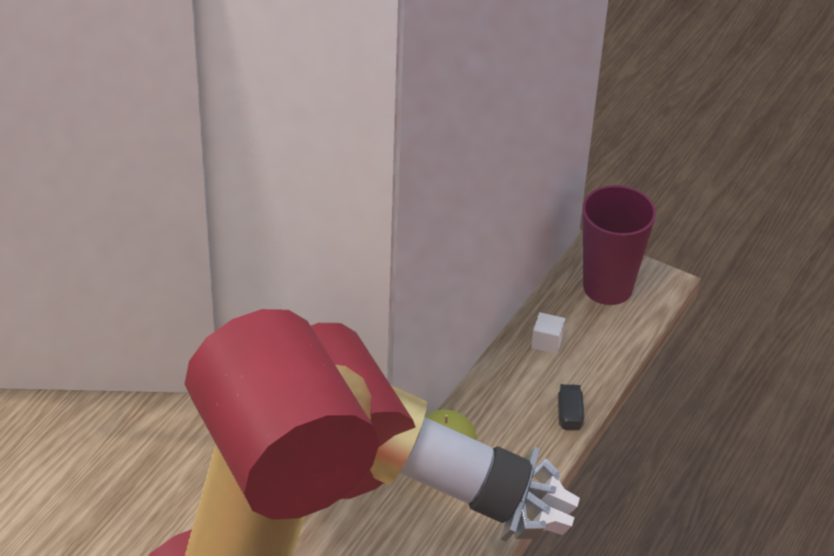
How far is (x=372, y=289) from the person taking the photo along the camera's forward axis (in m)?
1.664

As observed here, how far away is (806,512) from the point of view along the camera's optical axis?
9.781 feet

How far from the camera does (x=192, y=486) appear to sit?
1805 millimetres

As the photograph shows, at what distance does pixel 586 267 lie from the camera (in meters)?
1.975

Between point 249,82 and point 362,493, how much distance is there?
37.0cm

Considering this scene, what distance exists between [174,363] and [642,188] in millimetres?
1810

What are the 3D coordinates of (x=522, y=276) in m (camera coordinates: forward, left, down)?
(1.957, -0.111, -0.001)

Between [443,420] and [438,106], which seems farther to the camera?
[443,420]

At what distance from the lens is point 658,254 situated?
3.394 metres

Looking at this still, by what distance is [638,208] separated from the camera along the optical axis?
1965mm

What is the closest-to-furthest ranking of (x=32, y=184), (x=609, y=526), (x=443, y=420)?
1. (x=32, y=184)
2. (x=443, y=420)
3. (x=609, y=526)

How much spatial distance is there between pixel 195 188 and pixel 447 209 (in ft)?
0.752

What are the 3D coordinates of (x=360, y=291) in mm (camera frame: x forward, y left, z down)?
(1675, 51, 12)

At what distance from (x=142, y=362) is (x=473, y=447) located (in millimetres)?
398

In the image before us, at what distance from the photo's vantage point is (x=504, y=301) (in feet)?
6.350

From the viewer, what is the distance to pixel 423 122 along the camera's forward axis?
1559mm

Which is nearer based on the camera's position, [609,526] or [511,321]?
[511,321]
